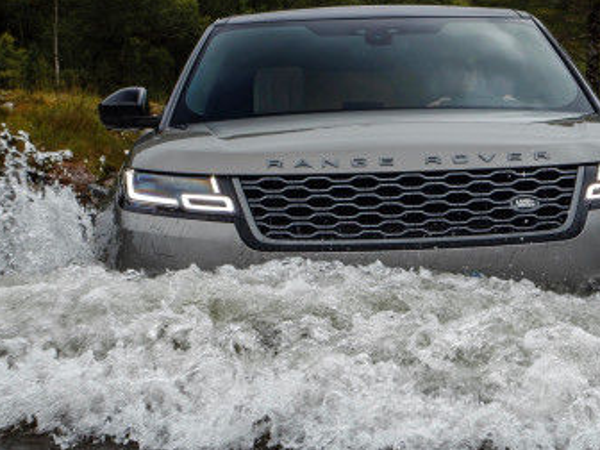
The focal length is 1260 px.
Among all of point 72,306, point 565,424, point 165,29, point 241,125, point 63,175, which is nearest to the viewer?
point 565,424

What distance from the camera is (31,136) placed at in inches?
742

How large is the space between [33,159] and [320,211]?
571 inches

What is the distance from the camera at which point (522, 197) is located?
420 cm

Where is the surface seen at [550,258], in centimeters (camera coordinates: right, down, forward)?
(83, 11, 414)

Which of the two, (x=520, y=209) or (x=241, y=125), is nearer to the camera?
(x=520, y=209)

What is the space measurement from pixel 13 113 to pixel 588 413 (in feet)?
57.2

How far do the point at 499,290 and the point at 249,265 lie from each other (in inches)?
33.3

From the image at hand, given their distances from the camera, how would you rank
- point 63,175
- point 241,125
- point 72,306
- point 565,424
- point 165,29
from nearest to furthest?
point 565,424 → point 72,306 → point 241,125 → point 63,175 → point 165,29

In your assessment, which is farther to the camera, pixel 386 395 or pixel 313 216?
pixel 313 216

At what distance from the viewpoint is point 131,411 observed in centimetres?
337

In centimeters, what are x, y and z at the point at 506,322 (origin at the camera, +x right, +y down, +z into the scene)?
(60, 28, 363)

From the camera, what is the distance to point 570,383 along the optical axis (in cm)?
324

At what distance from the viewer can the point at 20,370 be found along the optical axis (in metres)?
3.66

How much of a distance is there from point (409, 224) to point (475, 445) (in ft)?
4.12

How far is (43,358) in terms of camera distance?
3.71 m

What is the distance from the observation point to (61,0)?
68.9m

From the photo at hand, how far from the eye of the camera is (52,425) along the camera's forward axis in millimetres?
3414

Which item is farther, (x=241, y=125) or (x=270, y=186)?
(x=241, y=125)

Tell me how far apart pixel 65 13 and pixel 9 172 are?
5530 cm

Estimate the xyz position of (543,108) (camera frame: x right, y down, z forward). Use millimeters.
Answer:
(1047, -503, 5346)

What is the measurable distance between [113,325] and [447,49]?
2.63 m

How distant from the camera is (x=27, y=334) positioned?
3.88 metres
